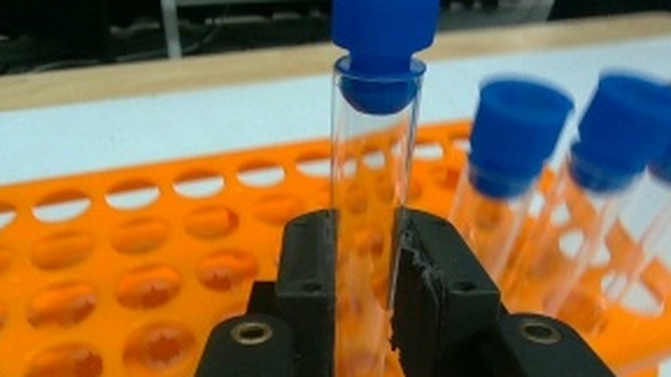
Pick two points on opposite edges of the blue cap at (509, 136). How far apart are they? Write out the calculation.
True size ≈ 1.4 cm
Endpoints: (476, 122), (549, 154)
Size in the image = √((549 − 476)² + (154 − 122)²) = 80 px
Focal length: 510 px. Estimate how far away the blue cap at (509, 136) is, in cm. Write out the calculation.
Depth = focal length × true size / size in the image = 510 × 1.4 / 80 = 8.9 cm
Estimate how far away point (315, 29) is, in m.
2.055
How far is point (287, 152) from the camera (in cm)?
19.5
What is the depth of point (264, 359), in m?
0.066
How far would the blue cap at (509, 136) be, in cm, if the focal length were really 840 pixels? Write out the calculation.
Depth = focal length × true size / size in the image = 840 × 1.4 / 80 = 14.7 cm
